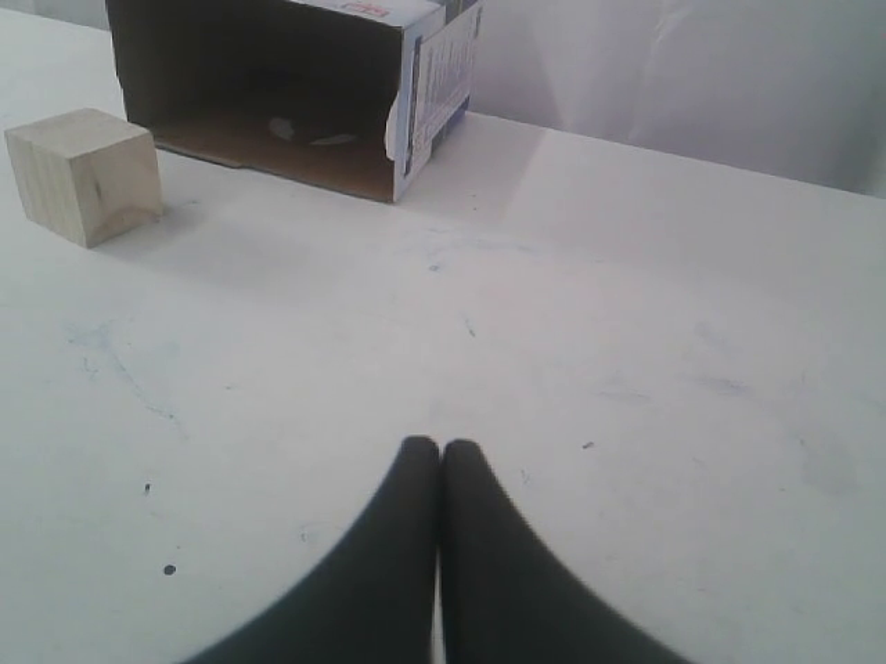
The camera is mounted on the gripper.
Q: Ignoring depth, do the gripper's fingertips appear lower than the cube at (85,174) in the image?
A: Yes.
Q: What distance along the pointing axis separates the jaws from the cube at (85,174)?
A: 32.4 cm.
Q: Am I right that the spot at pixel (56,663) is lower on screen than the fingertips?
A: Yes.
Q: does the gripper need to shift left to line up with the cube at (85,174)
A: Yes.
